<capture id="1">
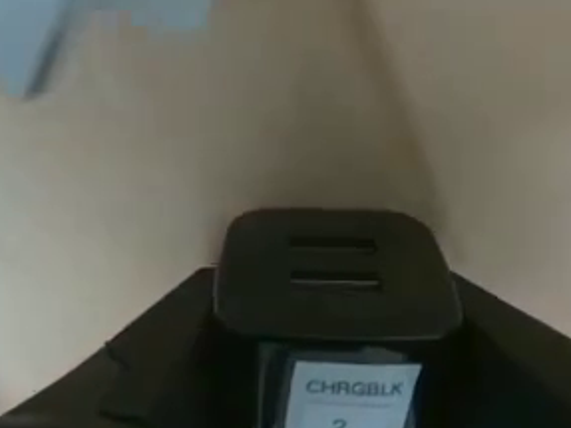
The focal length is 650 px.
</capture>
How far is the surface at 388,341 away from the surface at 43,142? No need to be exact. ~2 inches
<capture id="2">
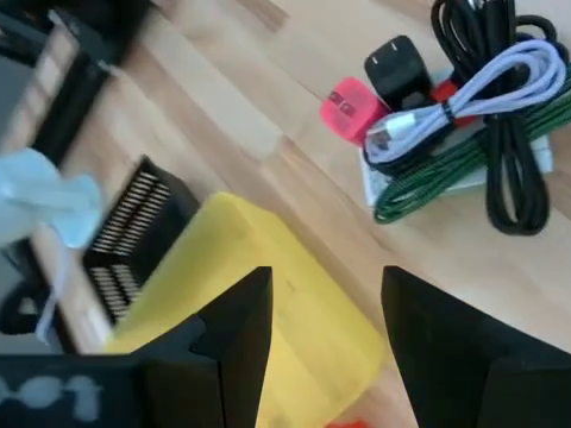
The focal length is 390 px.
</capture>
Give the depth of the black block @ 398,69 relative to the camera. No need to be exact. ~9 inches
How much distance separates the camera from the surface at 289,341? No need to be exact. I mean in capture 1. ~3 inches
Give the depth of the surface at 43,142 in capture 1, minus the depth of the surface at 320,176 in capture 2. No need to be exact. -10 inches
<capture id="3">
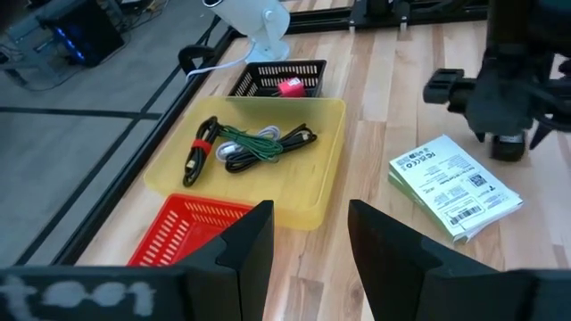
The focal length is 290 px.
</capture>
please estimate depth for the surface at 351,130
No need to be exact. ~18 inches
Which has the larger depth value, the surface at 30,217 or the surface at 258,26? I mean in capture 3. The surface at 30,217
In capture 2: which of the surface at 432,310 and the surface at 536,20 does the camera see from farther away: The surface at 536,20
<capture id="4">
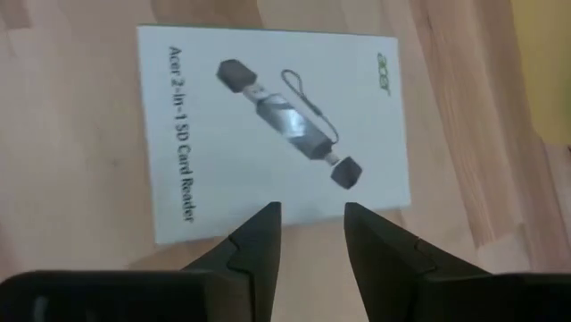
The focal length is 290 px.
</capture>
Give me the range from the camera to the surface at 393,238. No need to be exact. ~3 inches
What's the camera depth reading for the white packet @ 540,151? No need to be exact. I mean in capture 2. ~9 inches
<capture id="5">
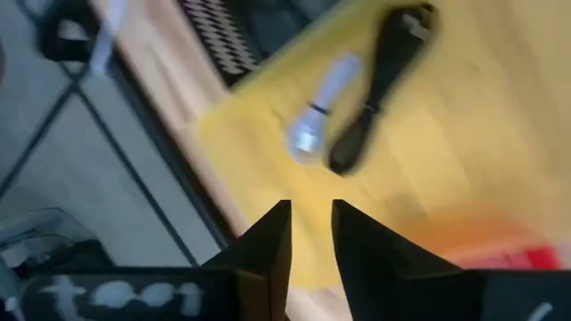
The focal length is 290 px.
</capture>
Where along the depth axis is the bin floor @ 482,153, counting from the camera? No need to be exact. ~9 inches
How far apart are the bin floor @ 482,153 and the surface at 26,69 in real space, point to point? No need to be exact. ~98 inches
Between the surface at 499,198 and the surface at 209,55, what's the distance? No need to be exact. ~10 inches
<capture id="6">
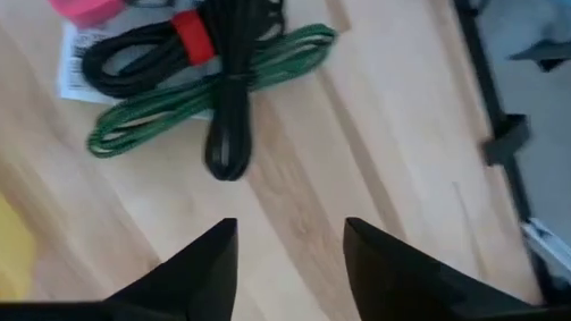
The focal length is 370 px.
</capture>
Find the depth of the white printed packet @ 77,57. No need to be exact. ~8 inches
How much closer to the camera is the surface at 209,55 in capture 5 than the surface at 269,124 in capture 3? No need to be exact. 10 inches
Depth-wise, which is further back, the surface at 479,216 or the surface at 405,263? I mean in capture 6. The surface at 479,216
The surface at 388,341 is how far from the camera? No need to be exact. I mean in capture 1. ~3 inches
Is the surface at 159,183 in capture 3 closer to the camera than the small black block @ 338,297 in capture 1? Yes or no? No
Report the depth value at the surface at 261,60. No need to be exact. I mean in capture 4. ~5 inches
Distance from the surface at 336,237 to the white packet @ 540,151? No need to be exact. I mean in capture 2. ~6 inches
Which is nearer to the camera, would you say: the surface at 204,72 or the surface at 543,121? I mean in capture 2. The surface at 543,121
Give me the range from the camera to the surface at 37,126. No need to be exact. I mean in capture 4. ~4 inches
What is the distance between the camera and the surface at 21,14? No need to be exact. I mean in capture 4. ~4 inches
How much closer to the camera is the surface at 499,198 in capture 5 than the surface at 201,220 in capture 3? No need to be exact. 7 inches
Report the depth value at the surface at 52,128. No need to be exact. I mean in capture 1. ~4 inches
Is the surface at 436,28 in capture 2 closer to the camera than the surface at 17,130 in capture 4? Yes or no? No
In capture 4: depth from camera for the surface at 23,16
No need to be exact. ~4 inches
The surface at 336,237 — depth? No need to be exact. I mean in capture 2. ~13 inches
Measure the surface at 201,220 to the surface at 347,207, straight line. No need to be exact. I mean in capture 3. ~8 inches
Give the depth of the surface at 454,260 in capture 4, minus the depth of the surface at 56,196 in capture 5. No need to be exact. -86 inches
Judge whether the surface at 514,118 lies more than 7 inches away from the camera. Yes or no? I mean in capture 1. No
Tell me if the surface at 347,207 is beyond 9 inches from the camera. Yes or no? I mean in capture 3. Yes
